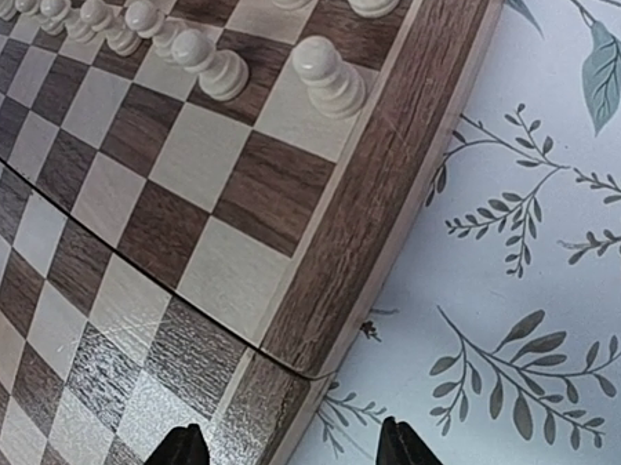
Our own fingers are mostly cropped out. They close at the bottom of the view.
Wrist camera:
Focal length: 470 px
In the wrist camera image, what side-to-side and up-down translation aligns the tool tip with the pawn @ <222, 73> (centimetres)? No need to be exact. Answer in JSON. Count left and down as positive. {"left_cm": 2, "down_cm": -6}
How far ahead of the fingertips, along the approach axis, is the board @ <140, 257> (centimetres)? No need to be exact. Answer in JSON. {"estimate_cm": 7}
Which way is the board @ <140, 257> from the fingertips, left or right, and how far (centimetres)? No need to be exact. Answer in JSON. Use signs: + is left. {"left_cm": 5}
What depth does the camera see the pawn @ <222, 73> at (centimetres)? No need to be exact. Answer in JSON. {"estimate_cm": 14}
